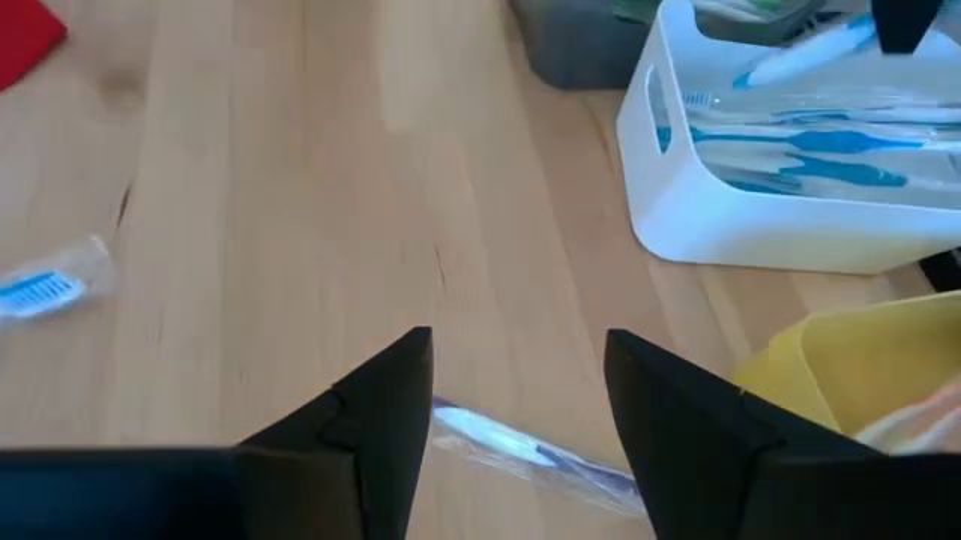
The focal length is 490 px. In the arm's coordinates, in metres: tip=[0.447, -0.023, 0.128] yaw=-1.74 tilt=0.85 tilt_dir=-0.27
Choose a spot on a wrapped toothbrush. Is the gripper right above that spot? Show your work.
Wrapped toothbrush: at (517, 447)
Going straight down, the gripper lands at: (467, 440)
Error right in the image ≈ 0.023 m
Error up in the image ≈ -0.003 m
Image right, in the arm's axes = (cos(yaw), sin(yaw)) = (cos(-1.74), sin(-1.74)) = (-0.168, -0.986)
Image up, in the arm's axes = (-sin(yaw), cos(yaw)) = (0.986, -0.168)
Move = error right · image right + error up · image up = 0.023 · (-0.168, -0.986) + (-0.003) · (0.986, -0.168) = (-0.007, -0.022) m
New position = tip + move = (0.447, -0.023) + (-0.007, -0.022) = (0.440, -0.045) m
Distance to move = √((-0.007)² + (-0.022)²) = 0.023 m
Lined up (within 0.02 m)? 0.023 ≥ 0.02, so no
